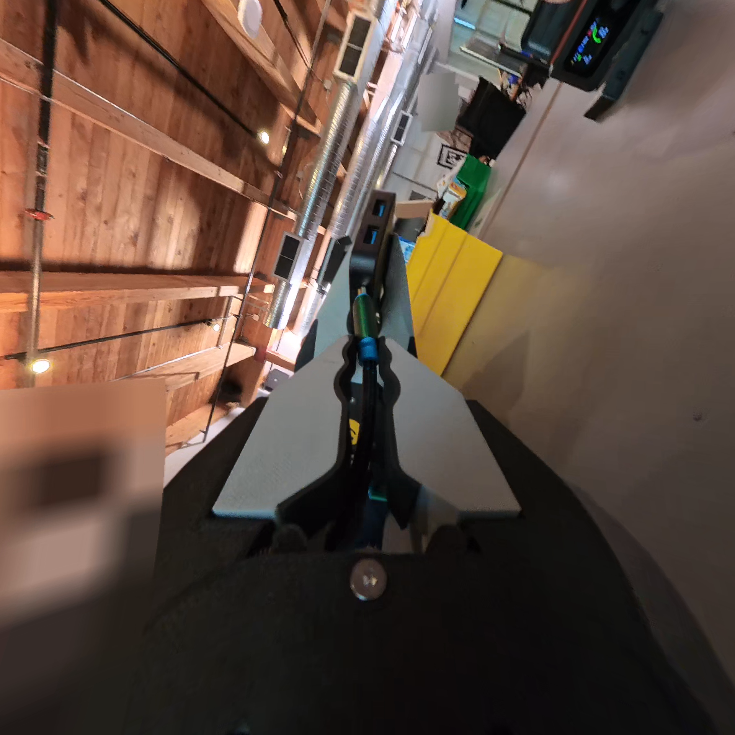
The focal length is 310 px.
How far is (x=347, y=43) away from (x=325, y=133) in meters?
0.966

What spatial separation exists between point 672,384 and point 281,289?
16.684 feet

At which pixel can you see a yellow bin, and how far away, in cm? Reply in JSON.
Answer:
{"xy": [449, 290], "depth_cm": 38.2}

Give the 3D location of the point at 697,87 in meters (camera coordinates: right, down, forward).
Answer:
(0.159, -0.135, 0.148)

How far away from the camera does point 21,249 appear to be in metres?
2.149

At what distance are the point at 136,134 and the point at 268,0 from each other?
2.463m

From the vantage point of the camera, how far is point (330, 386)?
3.93 inches

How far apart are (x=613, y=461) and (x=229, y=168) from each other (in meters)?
4.657

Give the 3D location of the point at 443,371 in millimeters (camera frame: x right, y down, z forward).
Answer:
(102, 5, 410)

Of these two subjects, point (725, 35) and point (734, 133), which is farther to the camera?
point (725, 35)

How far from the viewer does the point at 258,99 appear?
366.6cm

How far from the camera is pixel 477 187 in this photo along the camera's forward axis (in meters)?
0.992

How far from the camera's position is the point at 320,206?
14.992 ft

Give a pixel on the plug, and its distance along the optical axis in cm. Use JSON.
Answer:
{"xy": [364, 316], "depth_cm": 14.0}

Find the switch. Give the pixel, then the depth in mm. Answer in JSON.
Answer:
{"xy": [371, 234], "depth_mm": 156}

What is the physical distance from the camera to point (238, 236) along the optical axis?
4.404m

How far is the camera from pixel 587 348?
14.2 cm

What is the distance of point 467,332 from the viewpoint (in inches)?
14.94

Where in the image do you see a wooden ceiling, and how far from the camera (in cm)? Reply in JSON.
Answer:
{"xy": [119, 167], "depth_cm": 254.0}

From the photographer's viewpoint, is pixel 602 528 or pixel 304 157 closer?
pixel 602 528

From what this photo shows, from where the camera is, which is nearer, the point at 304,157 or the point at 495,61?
the point at 495,61
